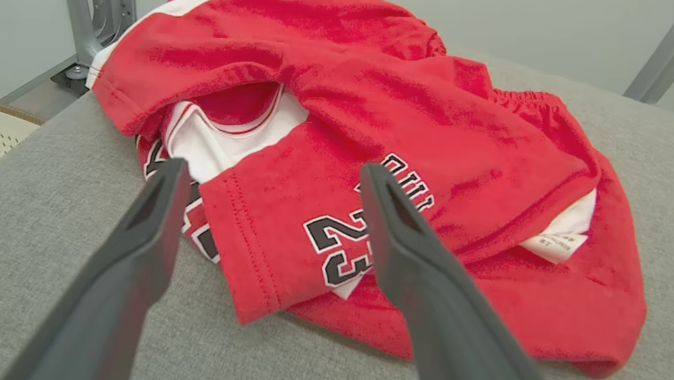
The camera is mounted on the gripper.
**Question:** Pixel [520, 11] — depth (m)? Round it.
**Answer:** About 0.69 m.

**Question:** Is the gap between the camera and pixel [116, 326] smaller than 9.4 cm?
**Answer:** Yep

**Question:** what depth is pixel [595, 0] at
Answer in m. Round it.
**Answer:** The camera is 0.66 m from pixel [595, 0].

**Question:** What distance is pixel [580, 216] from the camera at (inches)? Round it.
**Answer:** 10 in, roughly.

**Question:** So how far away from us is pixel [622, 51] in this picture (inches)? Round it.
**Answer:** Roughly 28 in.

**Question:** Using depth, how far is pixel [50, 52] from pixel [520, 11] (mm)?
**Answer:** It comes to 768 mm.

